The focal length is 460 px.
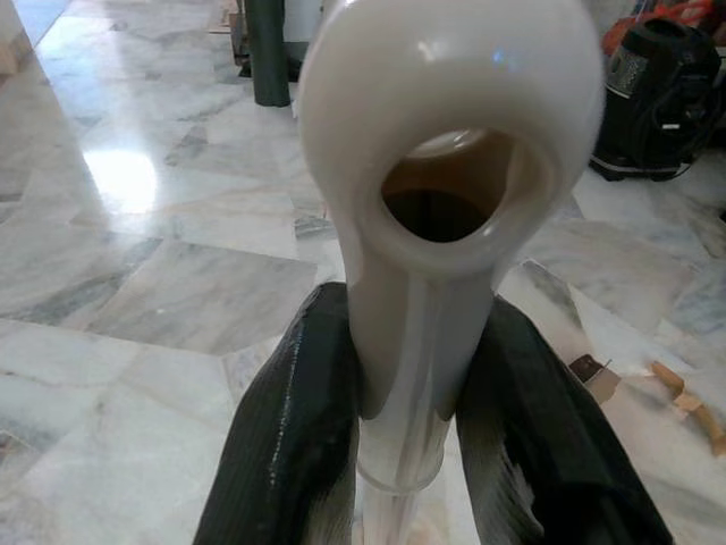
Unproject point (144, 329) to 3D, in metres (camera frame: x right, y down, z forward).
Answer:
(-0.489, 0.128, 1.012)

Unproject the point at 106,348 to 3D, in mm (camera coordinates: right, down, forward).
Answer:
(-552, 161, 974)

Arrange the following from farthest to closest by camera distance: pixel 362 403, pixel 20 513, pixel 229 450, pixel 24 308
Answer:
pixel 24 308
pixel 20 513
pixel 362 403
pixel 229 450

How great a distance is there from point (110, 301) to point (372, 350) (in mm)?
1158

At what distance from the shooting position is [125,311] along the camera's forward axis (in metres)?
1.045

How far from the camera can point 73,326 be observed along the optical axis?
1009 millimetres

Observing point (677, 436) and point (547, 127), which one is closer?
point (547, 127)

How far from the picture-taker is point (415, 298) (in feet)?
0.201

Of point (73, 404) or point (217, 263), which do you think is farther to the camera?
point (217, 263)

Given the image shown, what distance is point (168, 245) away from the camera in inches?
47.38

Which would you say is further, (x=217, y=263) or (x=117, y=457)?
(x=217, y=263)

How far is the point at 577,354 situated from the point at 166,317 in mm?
927

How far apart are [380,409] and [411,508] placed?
6.4 centimetres

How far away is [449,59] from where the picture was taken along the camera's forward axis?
0.201 feet

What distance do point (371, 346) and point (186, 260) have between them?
1.192m

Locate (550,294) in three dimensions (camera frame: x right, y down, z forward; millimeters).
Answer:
(459, 58, 1160)

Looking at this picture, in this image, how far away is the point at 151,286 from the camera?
3.614 feet

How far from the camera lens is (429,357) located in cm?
6.8

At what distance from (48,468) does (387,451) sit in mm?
957

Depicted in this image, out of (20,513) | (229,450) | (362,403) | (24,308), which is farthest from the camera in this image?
(24,308)

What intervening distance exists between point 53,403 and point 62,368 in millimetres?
78

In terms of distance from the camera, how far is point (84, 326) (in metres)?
1.011

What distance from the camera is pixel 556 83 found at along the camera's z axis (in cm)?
6.4
